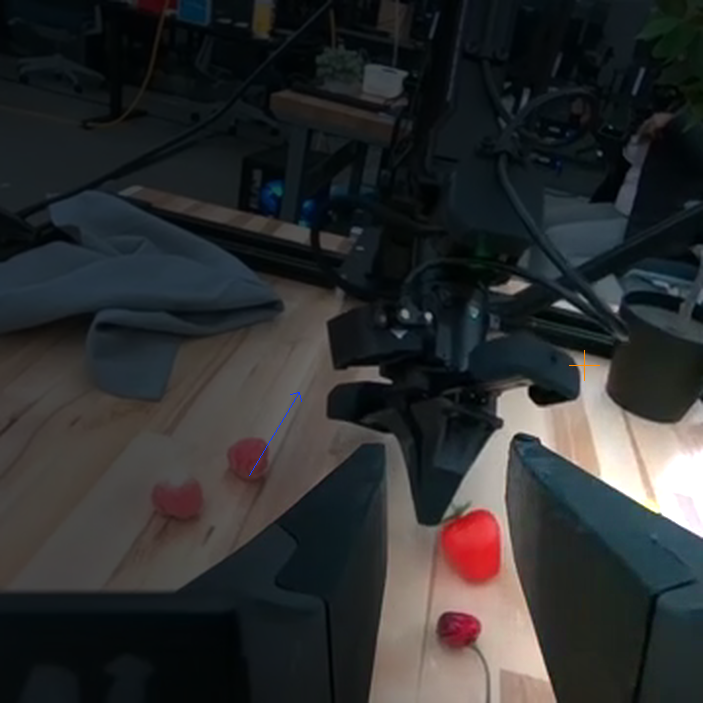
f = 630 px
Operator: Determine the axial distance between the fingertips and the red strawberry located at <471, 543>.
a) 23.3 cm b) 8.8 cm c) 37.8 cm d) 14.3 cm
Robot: a) 23.3 cm
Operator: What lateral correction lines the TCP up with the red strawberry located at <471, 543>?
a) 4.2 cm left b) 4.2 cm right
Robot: b) 4.2 cm right
